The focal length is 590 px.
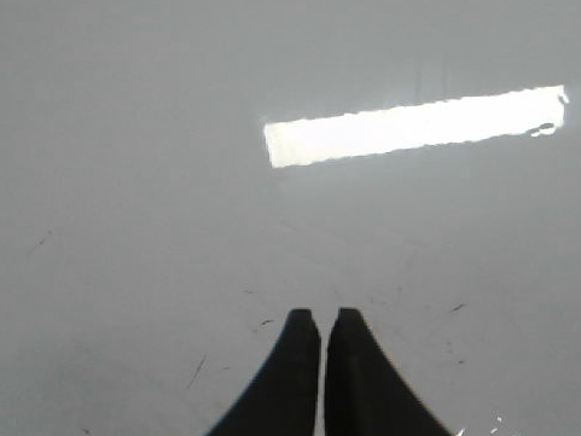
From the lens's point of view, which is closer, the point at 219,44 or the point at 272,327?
the point at 272,327

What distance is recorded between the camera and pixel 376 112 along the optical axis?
348 millimetres

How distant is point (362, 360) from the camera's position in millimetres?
93

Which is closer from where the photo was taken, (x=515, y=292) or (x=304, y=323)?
(x=304, y=323)

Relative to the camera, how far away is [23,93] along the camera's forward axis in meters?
0.338

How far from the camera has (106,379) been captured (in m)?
0.292

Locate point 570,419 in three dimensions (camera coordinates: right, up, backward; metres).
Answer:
(0.135, -0.097, -0.289)

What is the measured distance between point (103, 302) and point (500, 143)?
0.773ft

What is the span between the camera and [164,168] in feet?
1.077

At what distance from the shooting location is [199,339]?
30.0cm

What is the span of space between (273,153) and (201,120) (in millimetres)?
46

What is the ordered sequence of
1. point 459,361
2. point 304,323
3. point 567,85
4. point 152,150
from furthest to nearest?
point 567,85 > point 152,150 > point 459,361 > point 304,323

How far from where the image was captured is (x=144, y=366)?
295 mm

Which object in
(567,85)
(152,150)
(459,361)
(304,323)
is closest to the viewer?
(304,323)

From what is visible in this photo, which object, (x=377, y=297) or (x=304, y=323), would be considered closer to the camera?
(x=304, y=323)

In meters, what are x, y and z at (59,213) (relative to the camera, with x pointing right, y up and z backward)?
(-0.119, 0.003, -0.317)

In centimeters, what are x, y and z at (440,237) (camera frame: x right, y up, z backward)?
(8.1, -1.1, -32.1)

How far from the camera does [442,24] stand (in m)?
0.373

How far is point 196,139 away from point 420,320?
0.156 m

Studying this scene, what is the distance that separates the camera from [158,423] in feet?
0.937

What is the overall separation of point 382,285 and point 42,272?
0.559 ft

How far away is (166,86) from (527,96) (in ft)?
0.714

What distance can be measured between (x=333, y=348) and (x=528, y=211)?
0.864ft
